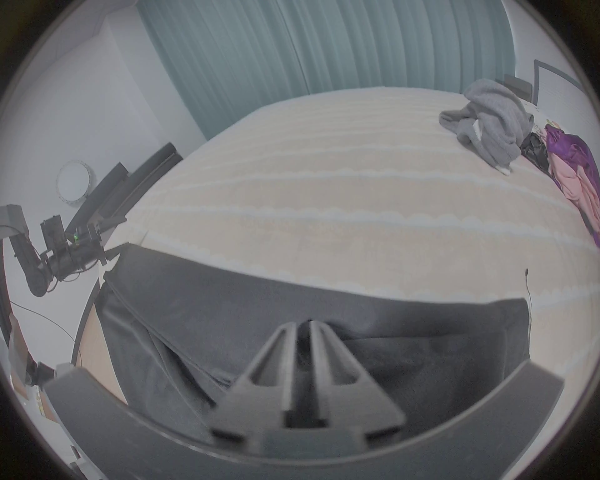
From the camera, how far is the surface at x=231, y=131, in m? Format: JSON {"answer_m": 0.671}
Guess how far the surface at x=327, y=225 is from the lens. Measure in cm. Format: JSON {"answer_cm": 15.5}
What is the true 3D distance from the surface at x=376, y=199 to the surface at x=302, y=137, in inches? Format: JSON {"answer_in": 9.9}
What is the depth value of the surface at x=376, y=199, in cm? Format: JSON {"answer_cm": 15.6}
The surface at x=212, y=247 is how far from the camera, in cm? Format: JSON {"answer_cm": 18.5}
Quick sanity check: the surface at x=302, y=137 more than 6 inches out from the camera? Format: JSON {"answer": true}
